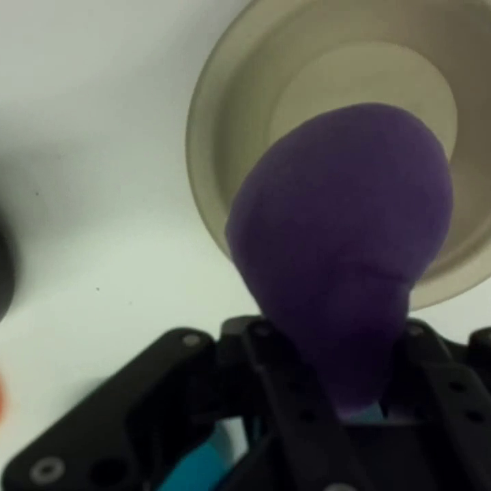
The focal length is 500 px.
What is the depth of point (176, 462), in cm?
11.6
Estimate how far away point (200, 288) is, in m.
0.291
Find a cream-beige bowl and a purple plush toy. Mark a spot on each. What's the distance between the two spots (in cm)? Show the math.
Cream-beige bowl: at (464, 60), depth ~ 21.8 cm
Purple plush toy: at (339, 217), depth ~ 12.0 cm
Offset across the image ~ 10.9 cm
Depth offset = 21.8 - 12.0 = 9.8 cm
Distance = sqrt(offset across the image**2 + depth offset**2) = sqrt(10.9**2 + 9.8**2) = 14.7 cm
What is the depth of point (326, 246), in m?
0.122
